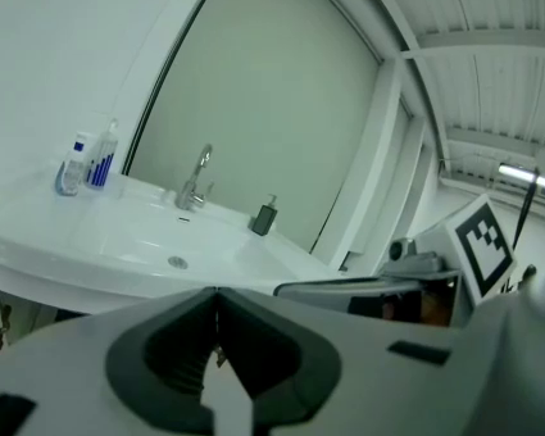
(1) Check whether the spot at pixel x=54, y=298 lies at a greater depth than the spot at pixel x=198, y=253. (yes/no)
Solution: No.
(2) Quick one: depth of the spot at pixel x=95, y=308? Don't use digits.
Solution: Twenty-two centimetres.
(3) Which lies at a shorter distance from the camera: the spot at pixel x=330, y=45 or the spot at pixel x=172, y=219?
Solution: The spot at pixel x=172, y=219.
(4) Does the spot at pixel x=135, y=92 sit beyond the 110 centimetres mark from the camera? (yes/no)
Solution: No.
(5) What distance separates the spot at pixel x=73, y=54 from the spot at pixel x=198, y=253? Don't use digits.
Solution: Eighty-three centimetres.
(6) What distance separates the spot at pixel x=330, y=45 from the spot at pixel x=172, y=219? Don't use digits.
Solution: One hundred forty-nine centimetres.
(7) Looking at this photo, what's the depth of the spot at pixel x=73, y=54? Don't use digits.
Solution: Twenty-seven centimetres.
